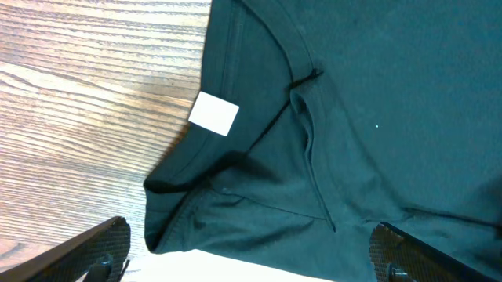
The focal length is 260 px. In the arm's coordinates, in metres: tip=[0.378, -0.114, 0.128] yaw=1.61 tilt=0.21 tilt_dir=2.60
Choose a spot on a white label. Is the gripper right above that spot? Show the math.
White label: at (213, 113)
Going straight down, the gripper lands at: (233, 137)
Gap right in the image ≈ -0.016 m
Gap up in the image ≈ 0.022 m
Image right, in the arm's axes = (cos(yaw), sin(yaw)) = (cos(1.61), sin(1.61)) = (-0.039, 0.999)
Image up, in the arm's axes = (-sin(yaw), cos(yaw)) = (-0.999, -0.039)
Move = gap right · image right + gap up · image up = -0.016 · (-0.039, 0.999) + 0.022 · (-0.999, -0.039) = (-0.021, -0.017) m
Target = tip + move = (0.378, -0.114) + (-0.021, -0.017) = (0.357, -0.131) m
Length of the move = √((-0.021)² + (-0.017)²) = 0.027 m
Lined up (within 0.02 m)? 0.027 ≥ 0.02, so no
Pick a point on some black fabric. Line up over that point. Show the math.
Black fabric: at (359, 147)
Going straight down, the gripper lands at: (233, 137)
Gap right in the image ≈ 0.118 m
Gap up in the image ≈ -0.013 m
Image right, in the arm's axes = (cos(yaw), sin(yaw)) = (cos(1.61), sin(1.61)) = (-0.039, 0.999)
Image up, in the arm's axes = (-sin(yaw), cos(yaw)) = (-0.999, -0.039)
Move = gap right · image right + gap up · image up = 0.118 · (-0.039, 0.999) + (-0.013) · (-0.999, -0.039) = (0.008, 0.118) m
Target = tip + move = (0.378, -0.114) + (0.008, 0.118) = (0.386, 0.004) m
Length of the move = √(0.008² + 0.118²) = 0.118 m
Lined up to begin with (within 0.02 m)? 0.118 ≥ 0.02, so no
